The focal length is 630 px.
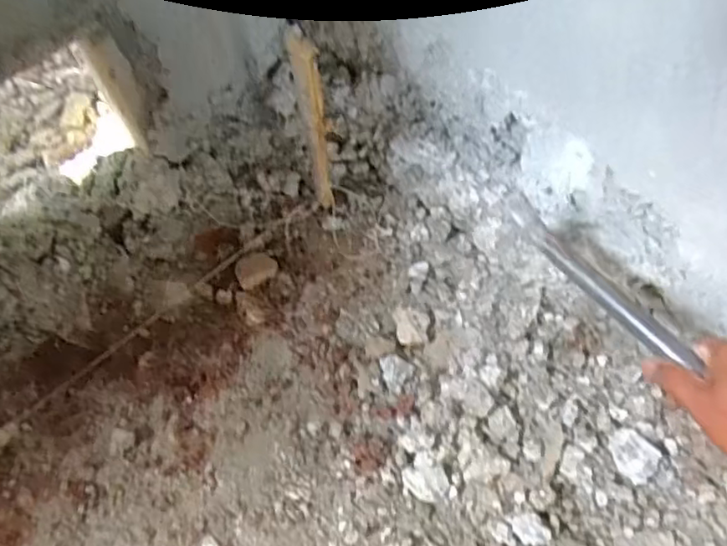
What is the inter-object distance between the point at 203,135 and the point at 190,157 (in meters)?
0.030

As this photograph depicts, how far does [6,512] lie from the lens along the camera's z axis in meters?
0.594

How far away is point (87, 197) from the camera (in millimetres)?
744

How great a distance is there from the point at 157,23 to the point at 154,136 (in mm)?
134

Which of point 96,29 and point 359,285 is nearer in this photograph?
point 96,29

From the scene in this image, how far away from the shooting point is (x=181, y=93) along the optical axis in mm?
699

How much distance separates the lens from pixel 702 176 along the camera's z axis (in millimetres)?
495

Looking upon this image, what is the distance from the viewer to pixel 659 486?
1.920 feet

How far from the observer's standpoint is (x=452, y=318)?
0.671 meters

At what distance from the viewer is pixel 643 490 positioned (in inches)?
23.19

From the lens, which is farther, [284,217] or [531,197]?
[284,217]

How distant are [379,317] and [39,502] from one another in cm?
37.3

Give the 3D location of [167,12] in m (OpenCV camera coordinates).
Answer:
(-0.196, -0.261, 0.635)

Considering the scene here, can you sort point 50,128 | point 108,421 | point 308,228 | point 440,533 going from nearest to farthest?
1. point 440,533
2. point 108,421
3. point 308,228
4. point 50,128

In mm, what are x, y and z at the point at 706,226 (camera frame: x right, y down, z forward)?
(282, -38, 522)

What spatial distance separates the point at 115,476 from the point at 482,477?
0.348m

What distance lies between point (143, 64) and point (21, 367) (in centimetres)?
34.2

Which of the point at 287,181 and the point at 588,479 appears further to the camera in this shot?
the point at 287,181

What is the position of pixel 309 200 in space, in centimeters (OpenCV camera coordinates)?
(-6.6, -8.8, 77.1)

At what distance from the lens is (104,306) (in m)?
0.708

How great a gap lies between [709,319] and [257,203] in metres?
0.500

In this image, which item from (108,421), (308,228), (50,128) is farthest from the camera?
(50,128)

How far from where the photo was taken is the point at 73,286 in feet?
2.332
